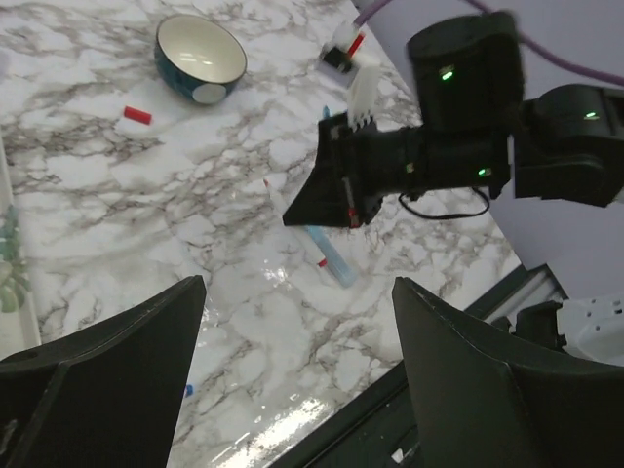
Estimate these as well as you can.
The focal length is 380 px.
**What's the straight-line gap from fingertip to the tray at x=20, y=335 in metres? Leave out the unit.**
0.295

